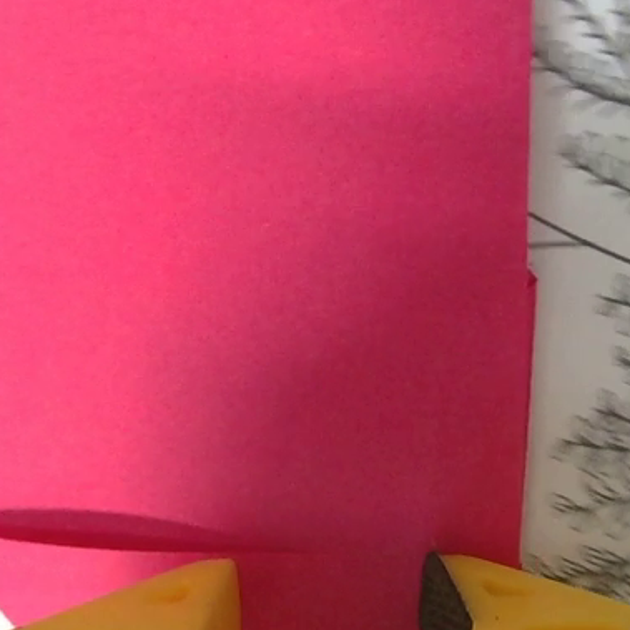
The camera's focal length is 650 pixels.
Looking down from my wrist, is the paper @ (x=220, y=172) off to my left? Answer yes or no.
yes

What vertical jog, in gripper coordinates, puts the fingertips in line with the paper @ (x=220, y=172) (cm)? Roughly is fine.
up 5 centimetres

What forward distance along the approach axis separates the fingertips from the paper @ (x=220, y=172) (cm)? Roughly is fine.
roughly 2 centimetres

